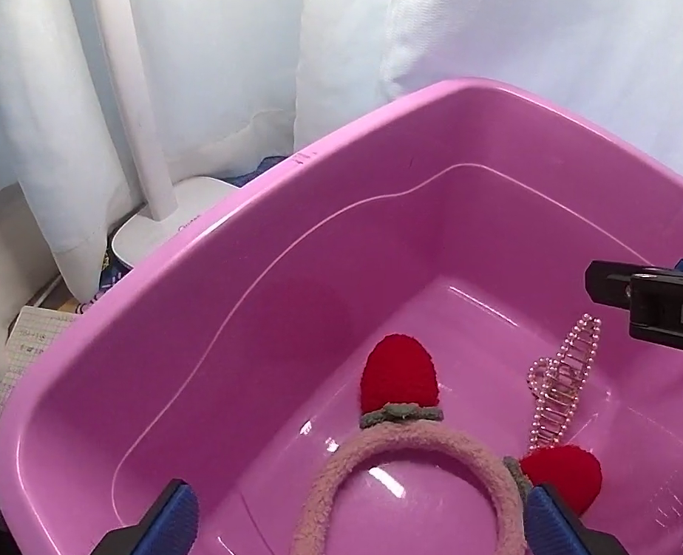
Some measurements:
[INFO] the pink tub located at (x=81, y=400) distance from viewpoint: 15.2 centimeters.
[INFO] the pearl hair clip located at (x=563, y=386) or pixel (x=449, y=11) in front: Pixel (x=449, y=11).
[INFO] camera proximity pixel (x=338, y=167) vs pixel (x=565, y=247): Pixel (x=338, y=167).
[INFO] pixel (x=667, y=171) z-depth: 23.5 centimeters.
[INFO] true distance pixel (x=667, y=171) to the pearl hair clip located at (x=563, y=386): 18.2 centimeters.
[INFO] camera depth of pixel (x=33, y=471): 12.0 centimeters.
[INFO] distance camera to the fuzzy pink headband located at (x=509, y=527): 24.3 centimeters.
